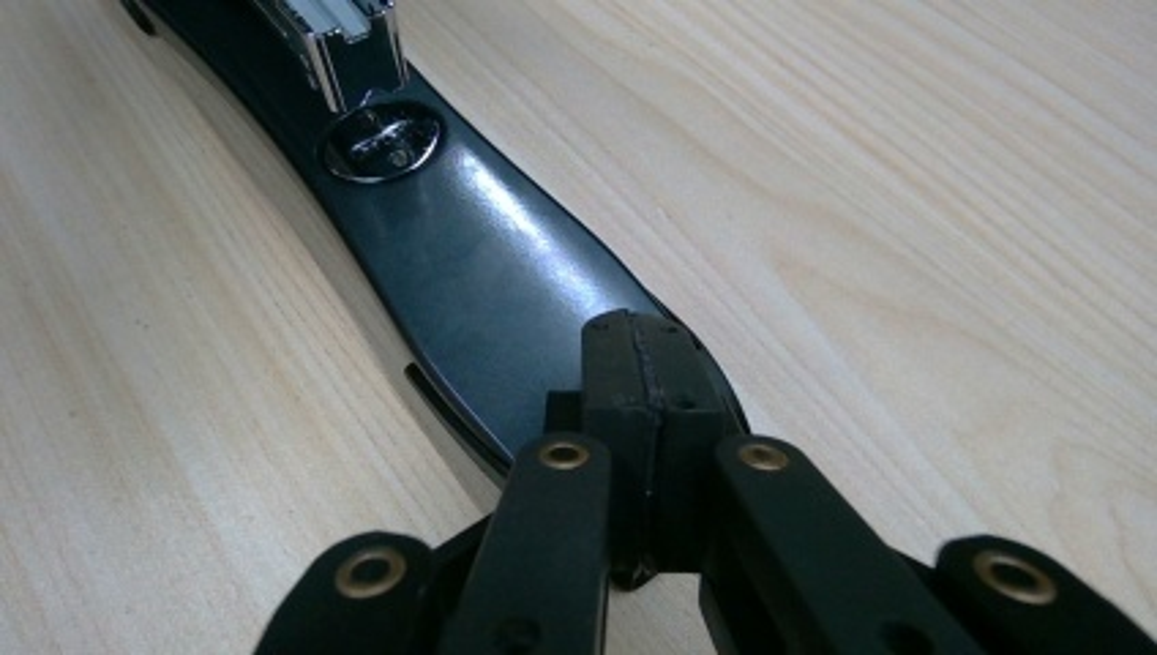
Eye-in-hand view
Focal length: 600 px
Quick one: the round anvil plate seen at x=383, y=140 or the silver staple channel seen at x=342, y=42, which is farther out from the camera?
The round anvil plate is the more distant one.
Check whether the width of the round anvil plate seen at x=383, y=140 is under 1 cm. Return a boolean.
False
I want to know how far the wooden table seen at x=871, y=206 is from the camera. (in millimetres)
160 mm, roughly.
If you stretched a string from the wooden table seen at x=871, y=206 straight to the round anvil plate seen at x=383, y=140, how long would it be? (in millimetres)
~127 mm
